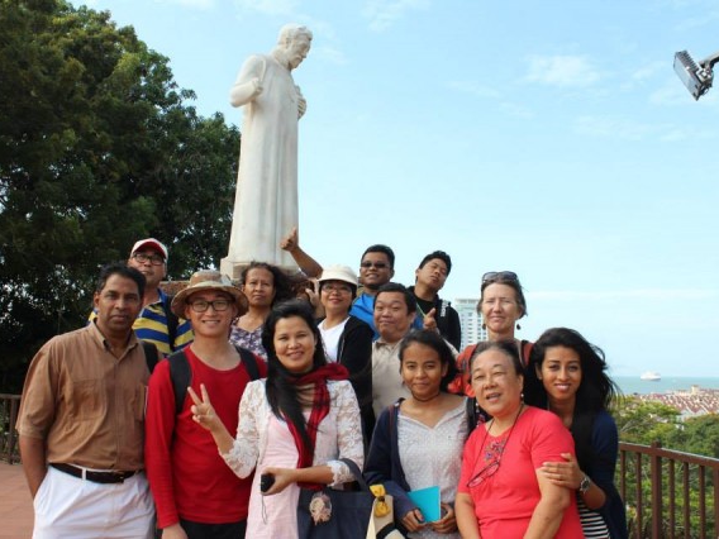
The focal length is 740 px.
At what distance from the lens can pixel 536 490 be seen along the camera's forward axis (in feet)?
8.23

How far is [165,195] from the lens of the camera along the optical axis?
58.3 feet

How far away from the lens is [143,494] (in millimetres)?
2942

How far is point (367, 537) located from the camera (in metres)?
2.62

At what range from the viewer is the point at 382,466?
2.89 meters

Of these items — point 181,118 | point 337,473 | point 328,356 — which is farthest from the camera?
point 181,118

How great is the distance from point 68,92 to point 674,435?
12.7 m

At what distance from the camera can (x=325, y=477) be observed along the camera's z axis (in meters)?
2.64

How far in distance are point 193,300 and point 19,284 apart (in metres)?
12.8

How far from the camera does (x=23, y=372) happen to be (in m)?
14.5

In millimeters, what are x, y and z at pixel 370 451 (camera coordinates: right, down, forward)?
(43, 724, 2928)

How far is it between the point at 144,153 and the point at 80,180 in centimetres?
405

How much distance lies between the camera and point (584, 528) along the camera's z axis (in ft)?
8.79

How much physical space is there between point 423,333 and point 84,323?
511 inches

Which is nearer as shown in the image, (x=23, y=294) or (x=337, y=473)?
(x=337, y=473)

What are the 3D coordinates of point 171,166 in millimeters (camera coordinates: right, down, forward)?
(-4441, -2439, 17488)

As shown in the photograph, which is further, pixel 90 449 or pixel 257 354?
pixel 257 354

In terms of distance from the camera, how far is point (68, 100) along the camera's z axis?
1321 cm

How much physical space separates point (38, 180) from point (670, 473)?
11.5 meters

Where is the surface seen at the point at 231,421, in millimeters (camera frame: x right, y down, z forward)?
(-508, 603, 2919)

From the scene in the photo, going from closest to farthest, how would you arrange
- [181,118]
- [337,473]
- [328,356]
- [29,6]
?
1. [337,473]
2. [328,356]
3. [29,6]
4. [181,118]

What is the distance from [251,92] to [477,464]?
546 centimetres

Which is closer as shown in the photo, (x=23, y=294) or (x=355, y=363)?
(x=355, y=363)
